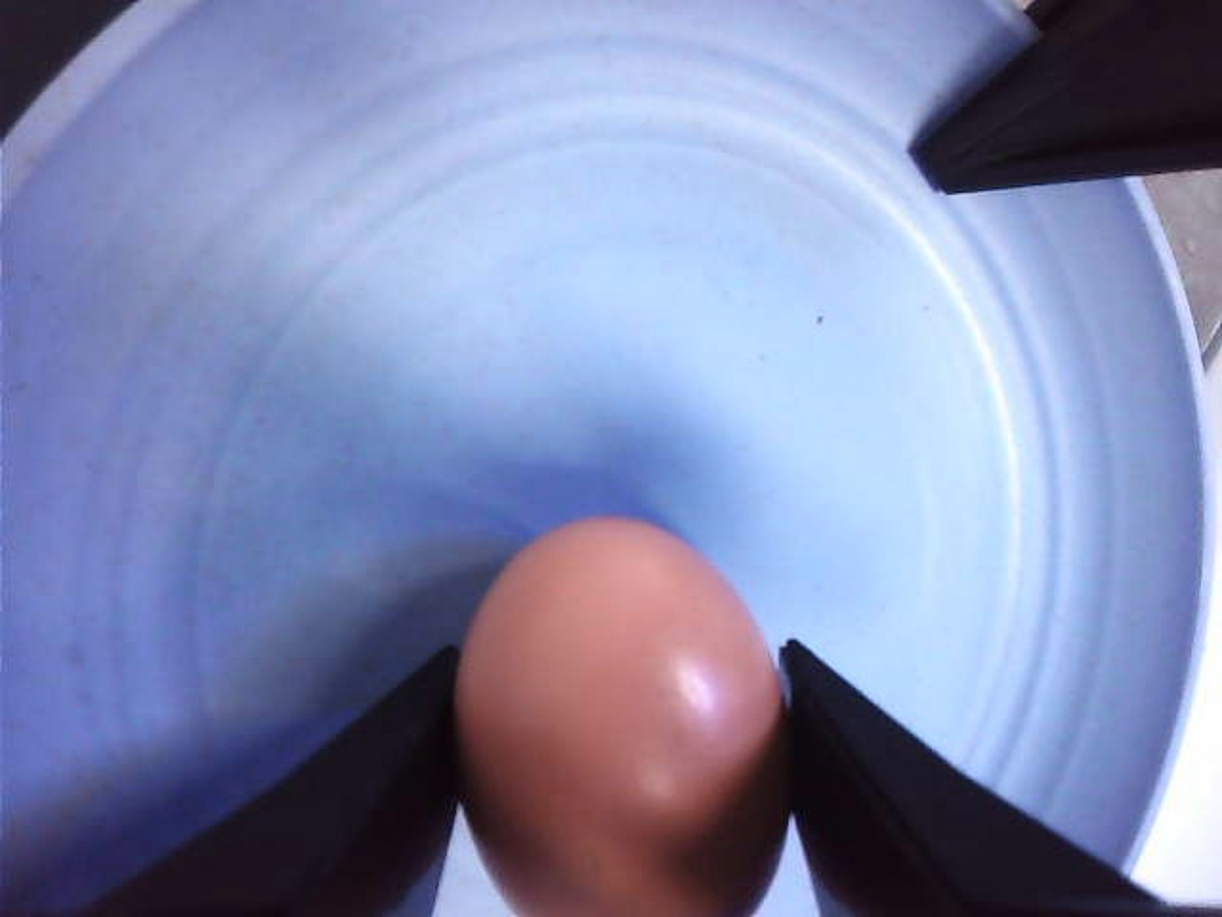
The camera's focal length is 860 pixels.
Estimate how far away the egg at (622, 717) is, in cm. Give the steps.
Actual size ≈ 3.9 cm
Edge pixels: (457, 717), (781, 717)
Apparent size = 781 - 457 = 324 px
Distance from the camera = focal length × actual size / apparent size = 860 × 3.9 / 324 = 10.4 cm
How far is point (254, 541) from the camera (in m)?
0.123
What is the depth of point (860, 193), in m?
0.154
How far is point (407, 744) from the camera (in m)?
0.094
